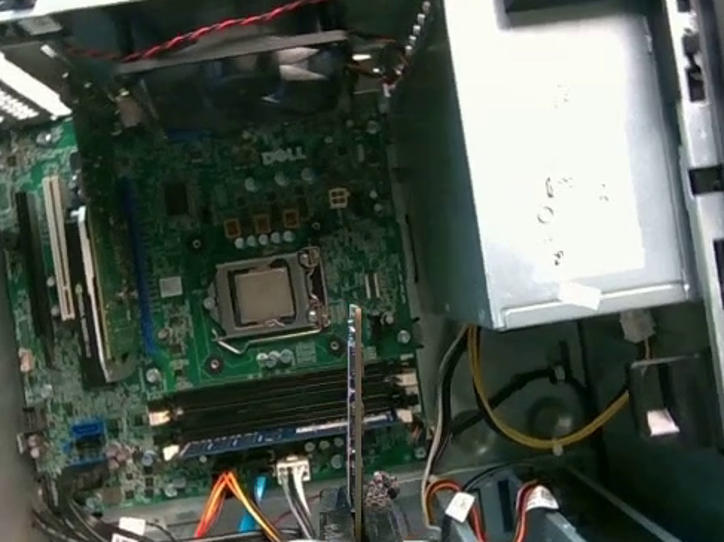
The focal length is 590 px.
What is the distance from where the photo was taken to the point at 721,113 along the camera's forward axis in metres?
0.227

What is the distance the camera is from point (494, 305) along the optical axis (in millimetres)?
229

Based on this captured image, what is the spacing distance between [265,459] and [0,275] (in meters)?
0.199

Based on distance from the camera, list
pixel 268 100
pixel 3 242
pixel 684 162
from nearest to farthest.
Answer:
pixel 684 162 → pixel 268 100 → pixel 3 242

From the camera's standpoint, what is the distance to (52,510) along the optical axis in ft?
1.050

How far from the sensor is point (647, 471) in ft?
1.022

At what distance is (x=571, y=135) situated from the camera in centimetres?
23.3

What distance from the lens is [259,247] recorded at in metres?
0.361

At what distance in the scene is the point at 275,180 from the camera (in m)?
0.361

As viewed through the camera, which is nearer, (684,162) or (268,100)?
(684,162)

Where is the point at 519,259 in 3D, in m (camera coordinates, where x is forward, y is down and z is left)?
(0.230, -0.004, -0.060)

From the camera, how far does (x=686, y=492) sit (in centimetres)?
27.0

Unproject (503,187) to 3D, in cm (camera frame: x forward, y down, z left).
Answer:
(23.1, -3.2, -5.4)

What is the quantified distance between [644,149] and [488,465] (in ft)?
0.744

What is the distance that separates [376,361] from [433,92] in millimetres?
168

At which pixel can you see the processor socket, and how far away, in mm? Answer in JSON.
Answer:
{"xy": [265, 293], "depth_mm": 356}

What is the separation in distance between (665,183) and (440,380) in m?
0.181

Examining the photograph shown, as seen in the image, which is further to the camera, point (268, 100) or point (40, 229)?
point (40, 229)

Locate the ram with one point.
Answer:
[353,423]
